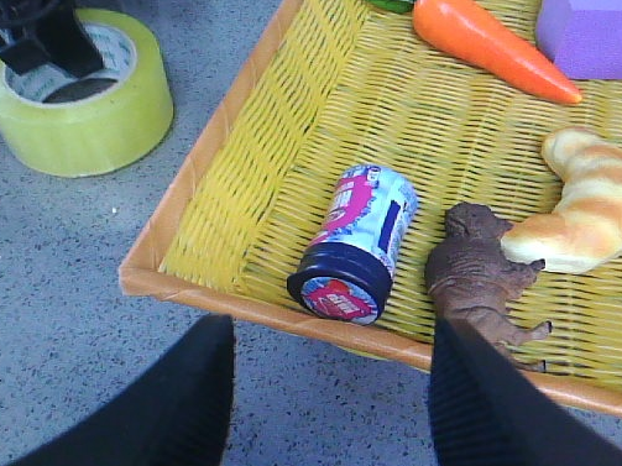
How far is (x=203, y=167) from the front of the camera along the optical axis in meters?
0.31

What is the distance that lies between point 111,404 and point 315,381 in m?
0.24

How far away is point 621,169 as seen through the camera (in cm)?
33.8

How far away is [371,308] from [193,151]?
117 mm

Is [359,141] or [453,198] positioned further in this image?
[359,141]

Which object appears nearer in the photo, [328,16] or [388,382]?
[388,382]

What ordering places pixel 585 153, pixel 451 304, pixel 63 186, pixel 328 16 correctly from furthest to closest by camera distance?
pixel 328 16 > pixel 63 186 > pixel 585 153 > pixel 451 304

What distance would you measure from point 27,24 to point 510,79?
31.5 centimetres

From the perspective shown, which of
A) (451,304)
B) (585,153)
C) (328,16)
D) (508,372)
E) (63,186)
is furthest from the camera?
(328,16)

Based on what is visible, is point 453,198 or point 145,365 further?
point 453,198

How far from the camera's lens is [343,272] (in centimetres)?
28.5

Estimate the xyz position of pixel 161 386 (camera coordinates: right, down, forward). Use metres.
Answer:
(-0.021, 0.022, 0.088)

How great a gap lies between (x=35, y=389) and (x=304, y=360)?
134 mm

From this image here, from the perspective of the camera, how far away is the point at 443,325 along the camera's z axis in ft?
0.36

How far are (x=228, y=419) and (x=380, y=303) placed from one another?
212mm

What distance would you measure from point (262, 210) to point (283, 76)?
8.7cm

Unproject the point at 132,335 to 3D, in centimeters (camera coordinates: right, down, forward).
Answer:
(-9.4, 5.4, 32.9)

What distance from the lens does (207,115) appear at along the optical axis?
0.43 m

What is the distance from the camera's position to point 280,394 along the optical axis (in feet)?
1.02

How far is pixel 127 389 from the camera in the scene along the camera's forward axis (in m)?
0.09

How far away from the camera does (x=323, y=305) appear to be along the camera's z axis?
1.002ft

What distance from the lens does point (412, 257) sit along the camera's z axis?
1.151 feet

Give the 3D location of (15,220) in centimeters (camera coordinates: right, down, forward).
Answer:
(-17.7, -0.8, 37.6)
